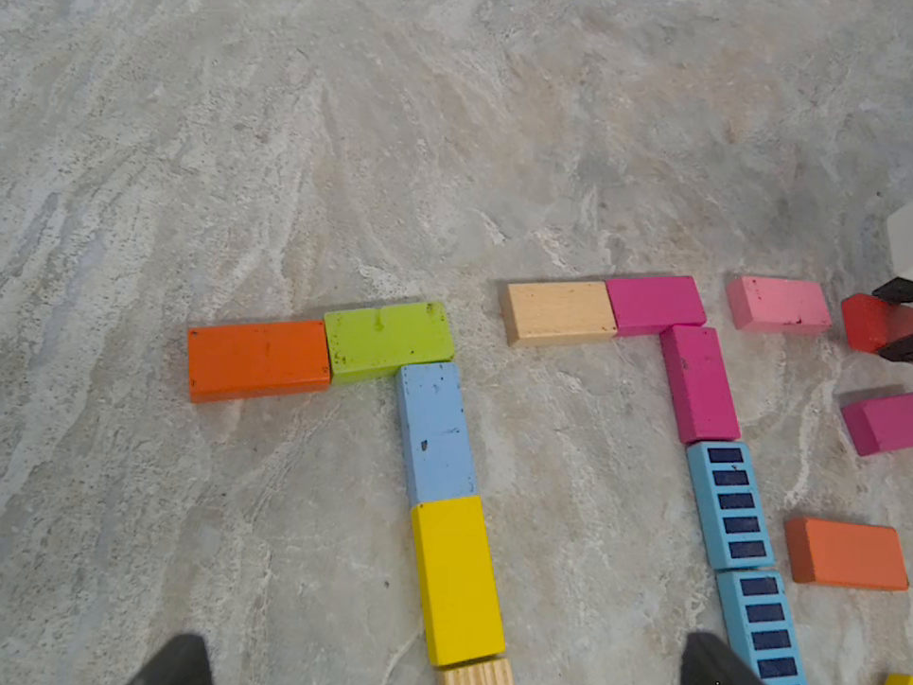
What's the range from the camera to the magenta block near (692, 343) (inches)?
14.0in, roughly.
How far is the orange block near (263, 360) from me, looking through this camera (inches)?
I'd estimate 11.3in.
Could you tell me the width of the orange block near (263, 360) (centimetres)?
Around 3.1cm across.
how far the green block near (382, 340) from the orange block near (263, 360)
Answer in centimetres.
The distance is about 5.6cm.
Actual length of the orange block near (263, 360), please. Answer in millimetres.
60mm or so.
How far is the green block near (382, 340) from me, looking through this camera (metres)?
The depth is 0.306m.
